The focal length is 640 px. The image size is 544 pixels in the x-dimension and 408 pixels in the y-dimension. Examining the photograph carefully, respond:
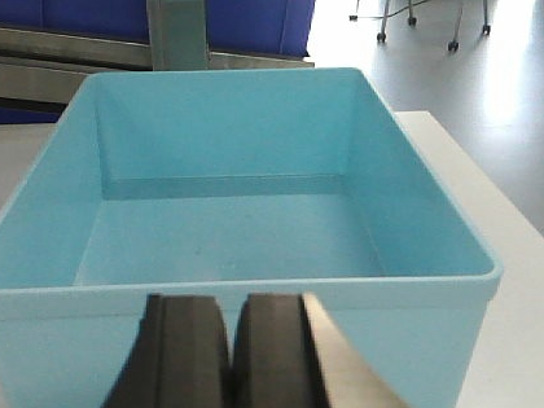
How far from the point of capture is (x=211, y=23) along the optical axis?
77.8 cm

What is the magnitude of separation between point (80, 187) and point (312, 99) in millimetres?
216

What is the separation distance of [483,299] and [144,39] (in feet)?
1.893

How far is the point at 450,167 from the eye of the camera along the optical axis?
631mm

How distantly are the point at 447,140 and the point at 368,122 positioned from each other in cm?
20.0

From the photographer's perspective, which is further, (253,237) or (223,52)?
(223,52)

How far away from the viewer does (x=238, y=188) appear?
1.892 feet

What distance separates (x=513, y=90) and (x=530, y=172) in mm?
878

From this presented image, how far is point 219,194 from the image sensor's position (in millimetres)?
567

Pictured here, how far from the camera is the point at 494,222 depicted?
1.773 feet

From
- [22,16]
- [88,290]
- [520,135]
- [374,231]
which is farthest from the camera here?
[520,135]

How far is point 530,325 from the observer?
0.428 metres

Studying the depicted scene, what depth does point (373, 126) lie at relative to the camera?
0.504 meters

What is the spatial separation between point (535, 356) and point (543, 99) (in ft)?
9.438

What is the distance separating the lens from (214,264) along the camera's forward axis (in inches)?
18.76

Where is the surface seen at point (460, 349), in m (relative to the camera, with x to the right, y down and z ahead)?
(0.088, 0.068, 0.314)

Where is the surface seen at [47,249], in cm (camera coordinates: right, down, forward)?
(-14.1, 2.9, 39.7)

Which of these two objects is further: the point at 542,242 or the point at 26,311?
the point at 542,242

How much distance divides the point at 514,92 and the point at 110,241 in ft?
9.676

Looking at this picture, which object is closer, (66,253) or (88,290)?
(88,290)

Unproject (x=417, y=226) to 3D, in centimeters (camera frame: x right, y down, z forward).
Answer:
(8.8, 1.3, 39.7)

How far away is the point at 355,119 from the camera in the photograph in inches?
22.22

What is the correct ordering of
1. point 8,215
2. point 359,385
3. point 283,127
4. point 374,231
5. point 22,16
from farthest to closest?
point 22,16, point 283,127, point 374,231, point 8,215, point 359,385
